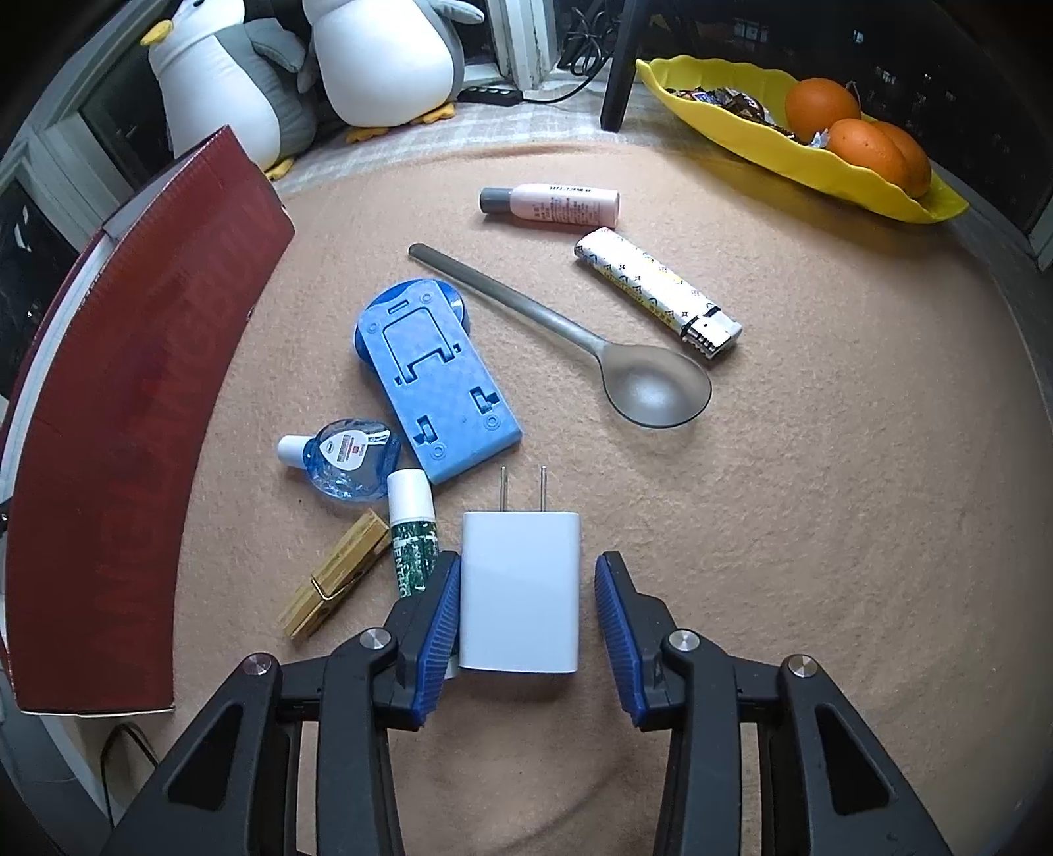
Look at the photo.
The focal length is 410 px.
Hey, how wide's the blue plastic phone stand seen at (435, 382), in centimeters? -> 3.8 cm
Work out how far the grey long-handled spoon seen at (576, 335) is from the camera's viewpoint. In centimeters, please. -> 15.0 cm
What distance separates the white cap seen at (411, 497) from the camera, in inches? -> 5.1 in
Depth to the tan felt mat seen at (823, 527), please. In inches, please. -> 4.8 in
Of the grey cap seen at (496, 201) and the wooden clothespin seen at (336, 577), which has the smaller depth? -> the wooden clothespin
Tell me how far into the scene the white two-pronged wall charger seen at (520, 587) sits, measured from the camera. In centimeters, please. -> 10.8 cm
